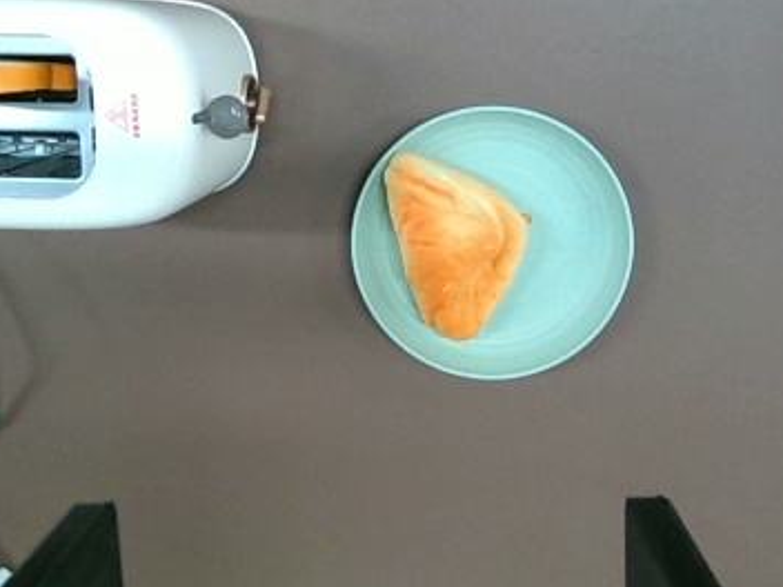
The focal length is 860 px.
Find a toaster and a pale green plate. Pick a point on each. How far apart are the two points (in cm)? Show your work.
Toaster: at (150, 112), depth ≈ 46.6 cm
Pale green plate: at (566, 294), depth ≈ 63.2 cm
Difference in the image plane ≈ 27.8 cm
Depth difference = 63.2 - 46.6 = 16.6 cm
Total distance = sqrt(difference in the image plane^2 + depth difference^2) = sqrt(27.8^2 + 16.6^2) = 32.4 cm
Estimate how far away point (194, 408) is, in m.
0.668
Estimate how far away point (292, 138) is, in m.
0.629
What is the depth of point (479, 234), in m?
0.588
